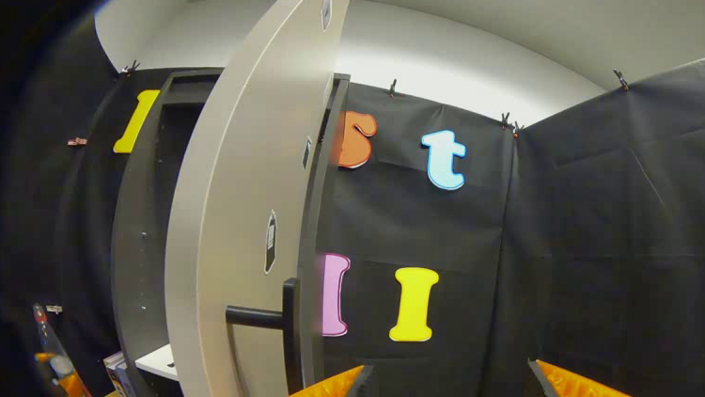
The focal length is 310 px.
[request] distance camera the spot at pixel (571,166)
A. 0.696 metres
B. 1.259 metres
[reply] A
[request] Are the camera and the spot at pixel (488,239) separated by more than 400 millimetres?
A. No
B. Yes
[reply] B
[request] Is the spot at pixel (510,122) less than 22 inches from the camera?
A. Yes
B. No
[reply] B
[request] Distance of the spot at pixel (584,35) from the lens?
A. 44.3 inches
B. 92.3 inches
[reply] A
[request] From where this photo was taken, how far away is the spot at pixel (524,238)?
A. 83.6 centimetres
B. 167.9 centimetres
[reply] A
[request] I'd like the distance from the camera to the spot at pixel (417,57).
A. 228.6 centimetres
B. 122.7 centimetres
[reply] B
